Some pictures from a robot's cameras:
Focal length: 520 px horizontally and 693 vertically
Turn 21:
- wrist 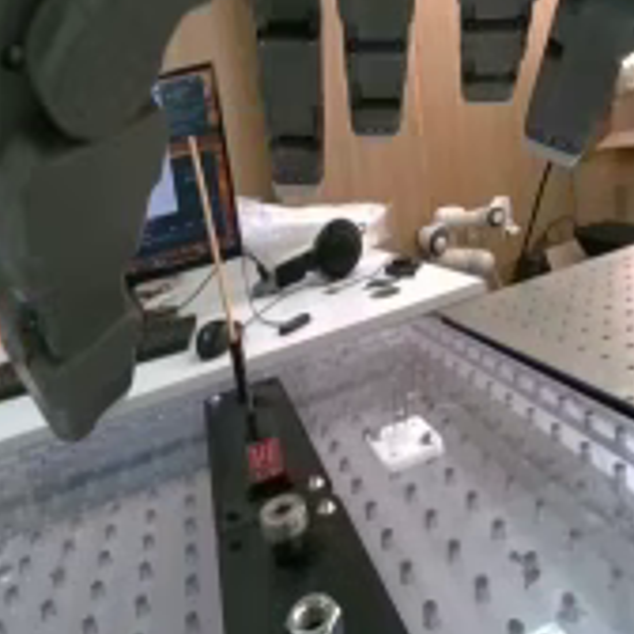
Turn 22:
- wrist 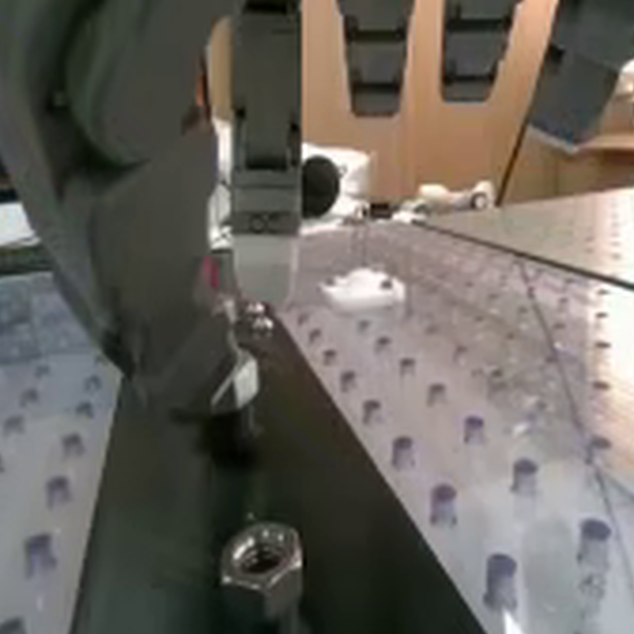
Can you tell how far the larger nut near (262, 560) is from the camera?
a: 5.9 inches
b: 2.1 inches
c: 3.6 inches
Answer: c
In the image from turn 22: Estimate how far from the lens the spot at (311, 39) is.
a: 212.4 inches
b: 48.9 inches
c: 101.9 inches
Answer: c
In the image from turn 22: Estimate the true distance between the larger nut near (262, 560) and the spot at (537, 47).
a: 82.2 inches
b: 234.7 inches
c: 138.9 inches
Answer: c
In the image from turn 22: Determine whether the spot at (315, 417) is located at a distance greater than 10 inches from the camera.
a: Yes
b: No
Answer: b
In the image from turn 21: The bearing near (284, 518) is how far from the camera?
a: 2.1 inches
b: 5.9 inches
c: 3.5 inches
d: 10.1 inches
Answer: d
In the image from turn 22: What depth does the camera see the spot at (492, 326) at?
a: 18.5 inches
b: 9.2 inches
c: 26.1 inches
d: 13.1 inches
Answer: b
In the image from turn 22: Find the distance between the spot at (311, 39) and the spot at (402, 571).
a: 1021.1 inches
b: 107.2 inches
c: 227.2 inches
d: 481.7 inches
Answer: b
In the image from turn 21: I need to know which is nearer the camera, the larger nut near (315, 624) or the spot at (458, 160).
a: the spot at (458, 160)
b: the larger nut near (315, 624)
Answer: b
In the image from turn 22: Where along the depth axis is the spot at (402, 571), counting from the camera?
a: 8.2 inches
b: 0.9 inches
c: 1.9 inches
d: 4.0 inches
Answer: d
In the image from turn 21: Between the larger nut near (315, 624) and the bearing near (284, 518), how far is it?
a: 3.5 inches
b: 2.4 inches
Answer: b
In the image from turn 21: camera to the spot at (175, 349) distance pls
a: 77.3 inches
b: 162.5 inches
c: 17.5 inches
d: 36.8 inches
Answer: d
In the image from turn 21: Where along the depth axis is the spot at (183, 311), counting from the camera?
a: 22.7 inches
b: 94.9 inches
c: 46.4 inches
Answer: c
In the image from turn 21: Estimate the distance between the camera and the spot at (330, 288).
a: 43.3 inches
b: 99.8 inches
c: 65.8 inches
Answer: a
